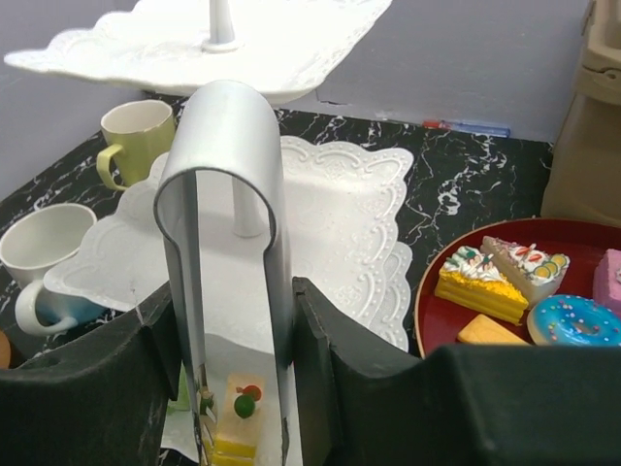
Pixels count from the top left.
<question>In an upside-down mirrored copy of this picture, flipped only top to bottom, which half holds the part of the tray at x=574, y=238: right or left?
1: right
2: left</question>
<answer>1</answer>
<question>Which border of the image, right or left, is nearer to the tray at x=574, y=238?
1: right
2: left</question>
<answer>1</answer>
